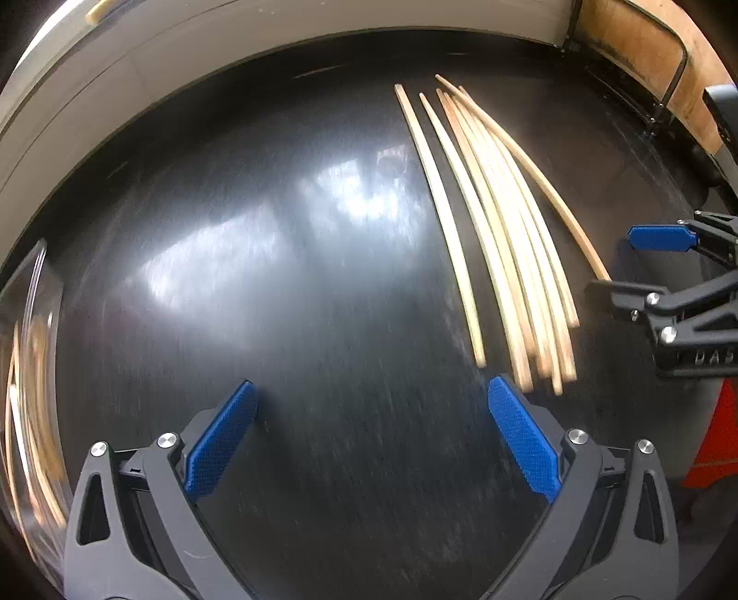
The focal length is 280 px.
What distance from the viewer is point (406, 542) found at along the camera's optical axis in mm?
82

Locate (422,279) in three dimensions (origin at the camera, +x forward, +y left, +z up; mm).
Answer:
(125, -23, 10)

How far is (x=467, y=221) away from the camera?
0.14 metres

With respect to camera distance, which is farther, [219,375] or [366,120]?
[366,120]

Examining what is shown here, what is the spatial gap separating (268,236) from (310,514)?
130mm

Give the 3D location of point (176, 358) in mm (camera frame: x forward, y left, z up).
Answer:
(111, 92, -28)

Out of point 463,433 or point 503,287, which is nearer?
point 463,433

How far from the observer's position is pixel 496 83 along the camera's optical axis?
0.720 feet

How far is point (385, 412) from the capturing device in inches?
4.08

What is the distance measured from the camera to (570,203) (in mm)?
147

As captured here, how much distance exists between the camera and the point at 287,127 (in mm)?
177

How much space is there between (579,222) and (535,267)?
0.210 feet

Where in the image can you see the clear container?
[28,369]

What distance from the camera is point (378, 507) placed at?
0.09 m

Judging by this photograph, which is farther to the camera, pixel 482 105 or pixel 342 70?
pixel 342 70

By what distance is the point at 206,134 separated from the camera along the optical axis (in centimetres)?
18.4

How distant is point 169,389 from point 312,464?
0.08 metres

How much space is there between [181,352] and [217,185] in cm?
10.7
